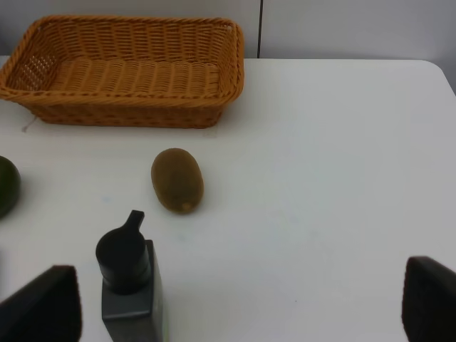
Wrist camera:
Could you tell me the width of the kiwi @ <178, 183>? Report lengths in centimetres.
Roughly 5.4 centimetres
